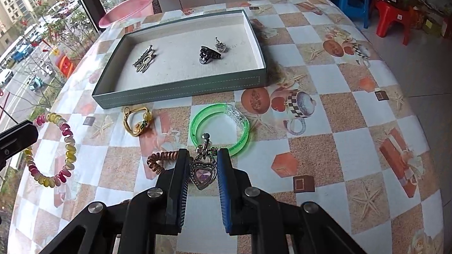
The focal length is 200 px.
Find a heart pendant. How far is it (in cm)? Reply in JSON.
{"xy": [202, 174], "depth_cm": 11.7}
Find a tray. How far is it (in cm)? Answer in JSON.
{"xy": [175, 73], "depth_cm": 33.6}
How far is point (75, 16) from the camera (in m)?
0.95
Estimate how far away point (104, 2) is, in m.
1.17
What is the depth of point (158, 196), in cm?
7.6
